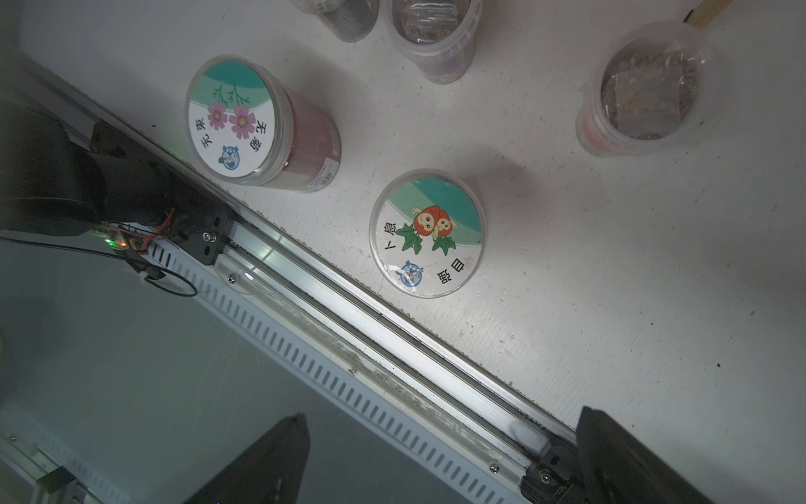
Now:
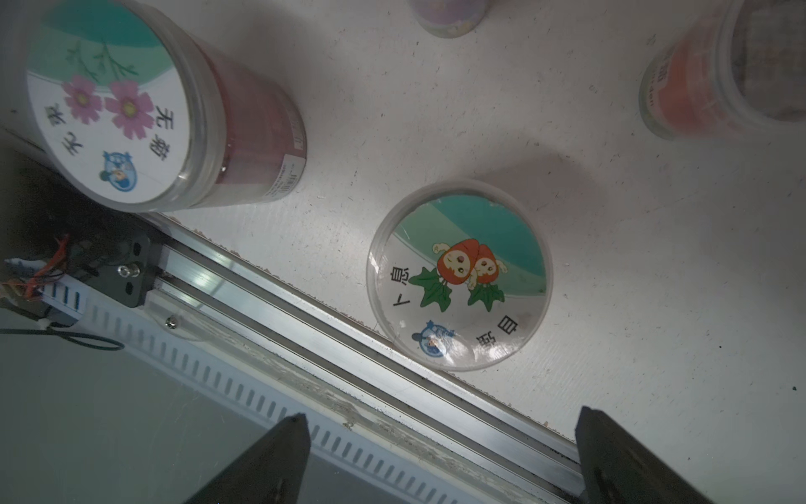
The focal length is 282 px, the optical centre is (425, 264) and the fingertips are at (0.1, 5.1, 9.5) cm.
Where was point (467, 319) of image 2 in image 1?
[432, 260]
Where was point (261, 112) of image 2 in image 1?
[314, 128]
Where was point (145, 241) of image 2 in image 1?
[223, 216]
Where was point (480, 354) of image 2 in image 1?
[439, 285]
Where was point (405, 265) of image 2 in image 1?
[393, 221]
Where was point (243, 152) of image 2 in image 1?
[300, 152]
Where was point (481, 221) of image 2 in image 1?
[441, 194]
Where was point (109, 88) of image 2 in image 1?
[233, 110]
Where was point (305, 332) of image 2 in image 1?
[326, 292]
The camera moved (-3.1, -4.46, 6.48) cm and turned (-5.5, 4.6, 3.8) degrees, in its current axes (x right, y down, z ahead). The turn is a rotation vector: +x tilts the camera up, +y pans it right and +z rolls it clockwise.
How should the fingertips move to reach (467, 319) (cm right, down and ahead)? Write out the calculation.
Same point in image 1: (432, 260)
Lens distortion: small
With the camera's turn undone = (432, 260) rotated by (5.5, -4.6, -3.8) degrees = (408, 233)
Parallax in y = 233 - 319 = -86 px
Pixels from centre = 233 - 264 = -31 px
Depth = (focal length * move down - pixels from centre * move ahead) / parallax = (282 * (-4.46) - (-31) * 6.48) / (-86) = (-1257.72 - (-200.88)) / (-86) = -1056.84 / (-86) = 12.3 cm
Right of the camera: about 1.9 cm
Down from the camera: about 2.2 cm
Offset = (right, down, depth) - fingertips = (1.9, 2.2, 12.3) - (0.1, 5.1, 9.5) = (1.8, -2.9, 2.8) cm
Between the fingers? no
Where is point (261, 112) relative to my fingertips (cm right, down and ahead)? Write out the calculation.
Same point in image 1: (314, 128)
Lens distortion: small, but non-square pixels can throw off triangulation
Depth by eye: about 14.4 cm
Right of the camera: about -8.4 cm
Down from the camera: about -7.3 cm
Offset = (right, down, depth) - fingertips = (-8.4, -7.3, 14.4) - (0.1, 5.1, 9.5) = (-8.5, -12.4, 4.9) cm
Between the fingers? no
